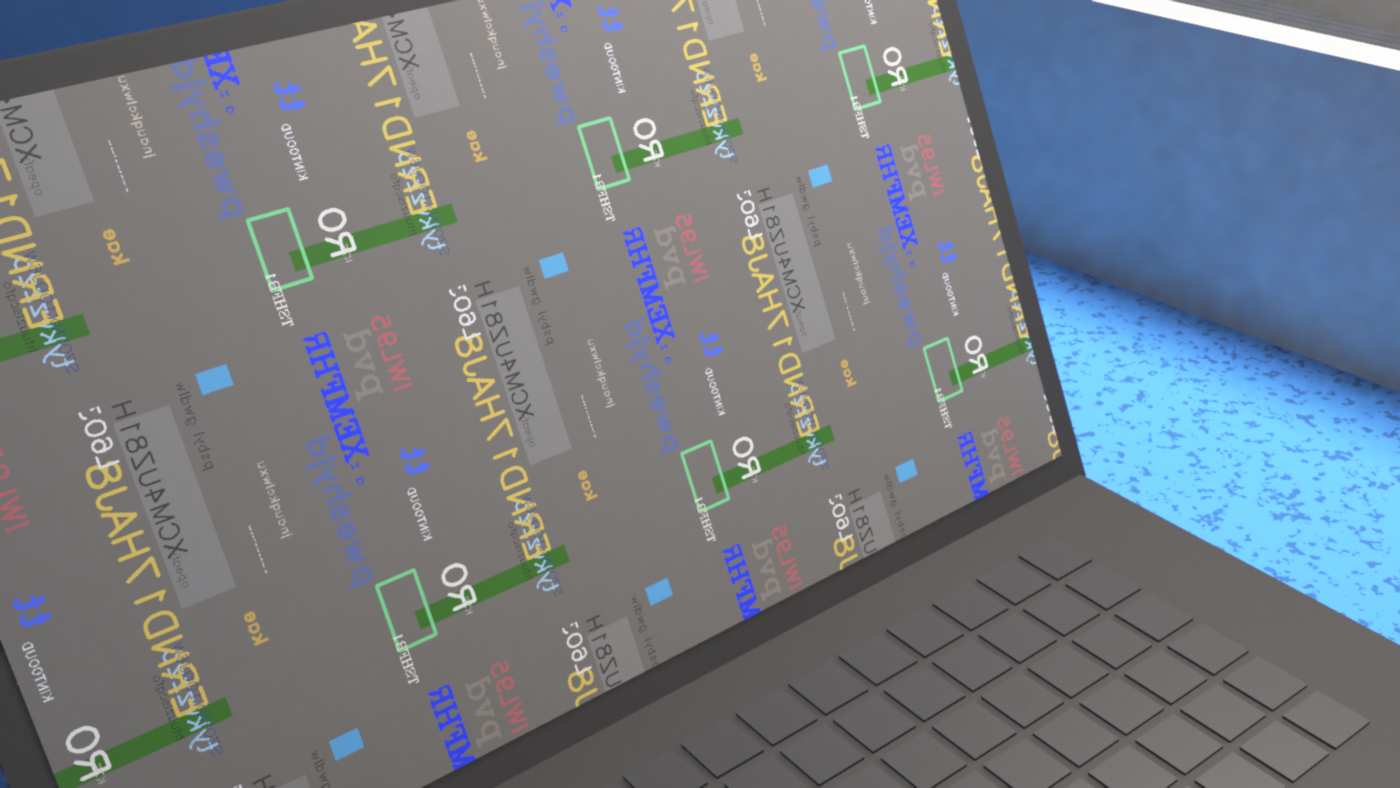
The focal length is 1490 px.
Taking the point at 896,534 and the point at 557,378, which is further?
the point at 896,534

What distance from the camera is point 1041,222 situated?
682 millimetres

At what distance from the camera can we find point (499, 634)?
1.295 ft

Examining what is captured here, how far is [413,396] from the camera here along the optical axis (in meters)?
0.384

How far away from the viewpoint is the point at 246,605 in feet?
1.181

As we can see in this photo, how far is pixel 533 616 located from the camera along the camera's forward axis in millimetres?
400

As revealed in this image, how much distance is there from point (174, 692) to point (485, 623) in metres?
0.080

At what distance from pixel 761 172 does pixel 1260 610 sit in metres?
0.198

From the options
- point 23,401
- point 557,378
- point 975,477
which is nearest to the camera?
point 23,401

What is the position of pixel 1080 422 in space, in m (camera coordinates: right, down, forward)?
(0.144, 0.011, 0.563)

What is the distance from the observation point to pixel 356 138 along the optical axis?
1.241ft

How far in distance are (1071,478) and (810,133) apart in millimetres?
153

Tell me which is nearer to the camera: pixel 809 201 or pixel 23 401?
pixel 23 401

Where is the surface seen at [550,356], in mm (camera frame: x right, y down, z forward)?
(-41, -10, 405)

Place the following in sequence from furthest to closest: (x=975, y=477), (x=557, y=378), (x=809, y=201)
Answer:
(x=975, y=477) → (x=809, y=201) → (x=557, y=378)

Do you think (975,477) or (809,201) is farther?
(975,477)

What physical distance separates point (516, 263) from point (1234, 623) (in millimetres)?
234

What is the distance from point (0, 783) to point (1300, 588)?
393 mm

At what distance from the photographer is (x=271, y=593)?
1.192ft

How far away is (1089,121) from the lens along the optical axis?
64.2 cm

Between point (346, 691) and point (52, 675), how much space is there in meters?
0.069

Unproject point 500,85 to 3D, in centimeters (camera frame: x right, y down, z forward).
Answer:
(-5.3, -8.3, 40.0)

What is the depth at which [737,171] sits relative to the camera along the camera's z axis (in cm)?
43.9
